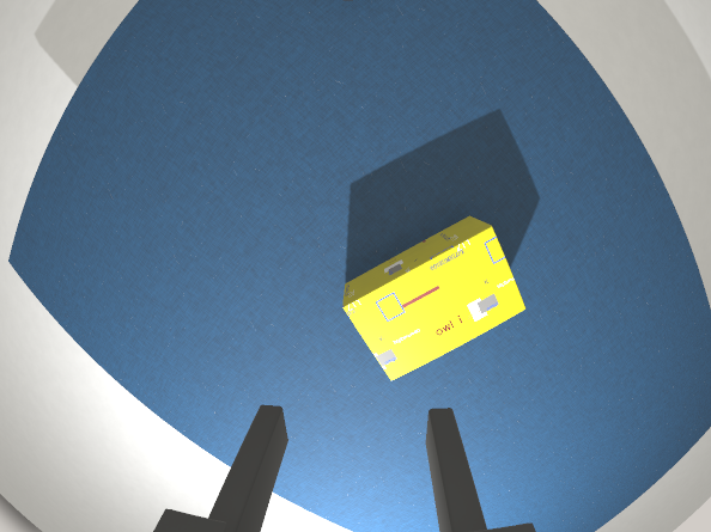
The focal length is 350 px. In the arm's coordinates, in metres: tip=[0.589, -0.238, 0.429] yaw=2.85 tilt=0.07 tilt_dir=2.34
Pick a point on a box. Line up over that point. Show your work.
Box: at (433, 297)
Spot straight below the gripper: (357, 250)
Error right in the image ≈ 0.085 m
Error up in the image ≈ -0.036 m
Image right, in the arm's axes = (cos(yaw), sin(yaw)) = (cos(2.85), sin(2.85)) = (-0.958, 0.287)
Image up, in the arm's axes = (-sin(yaw), cos(yaw)) = (-0.287, -0.958)
Move = error right * image right + error up * image up = 0.085 * (-0.958, 0.287) + (-0.036) * (-0.287, -0.958) = (-0.071, 0.059) m
Goal = tip + move = (0.589, -0.238) + (-0.071, 0.059) = (0.518, -0.179) m
Length of the move = sqrt((-0.071)^2 + 0.059^2) = 0.092 m
Lined up before moving (within 0.02 m)? 0.092 >= 0.02, so no
